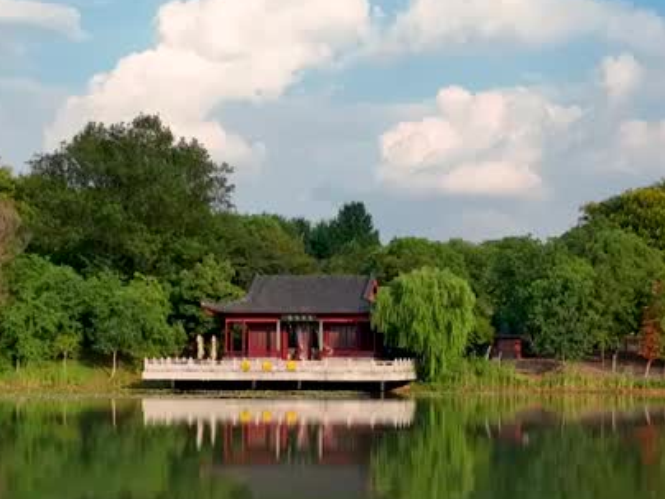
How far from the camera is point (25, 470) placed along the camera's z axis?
25441 millimetres

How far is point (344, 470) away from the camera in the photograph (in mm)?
26581

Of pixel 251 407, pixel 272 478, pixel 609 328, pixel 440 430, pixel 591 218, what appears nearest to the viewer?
pixel 272 478

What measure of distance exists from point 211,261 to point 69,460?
3203cm

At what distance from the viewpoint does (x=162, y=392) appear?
5252cm

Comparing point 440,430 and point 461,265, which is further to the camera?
point 461,265

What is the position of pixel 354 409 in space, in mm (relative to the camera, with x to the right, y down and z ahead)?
(802, 5668, 44346)

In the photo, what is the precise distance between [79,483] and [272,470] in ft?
14.7

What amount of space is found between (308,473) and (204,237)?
37063 millimetres

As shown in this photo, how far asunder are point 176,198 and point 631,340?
22.6 metres

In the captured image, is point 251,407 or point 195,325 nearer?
point 251,407

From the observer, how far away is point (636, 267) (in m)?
55.9

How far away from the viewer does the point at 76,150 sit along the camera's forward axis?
62.2m

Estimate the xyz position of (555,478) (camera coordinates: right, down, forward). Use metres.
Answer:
(4.45, 4.57, 24.53)

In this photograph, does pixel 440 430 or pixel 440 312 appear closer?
pixel 440 430

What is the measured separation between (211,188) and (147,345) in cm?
1190

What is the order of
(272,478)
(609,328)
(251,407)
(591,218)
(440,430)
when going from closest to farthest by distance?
(272,478) → (440,430) → (251,407) → (609,328) → (591,218)

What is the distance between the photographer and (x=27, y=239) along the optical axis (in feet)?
194

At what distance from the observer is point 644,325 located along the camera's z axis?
53755 millimetres

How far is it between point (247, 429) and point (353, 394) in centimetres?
1536

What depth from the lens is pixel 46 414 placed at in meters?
40.9

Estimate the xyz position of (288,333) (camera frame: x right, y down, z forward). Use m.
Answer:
(-1.92, 3.83, 57.12)

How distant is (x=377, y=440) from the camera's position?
32906 millimetres
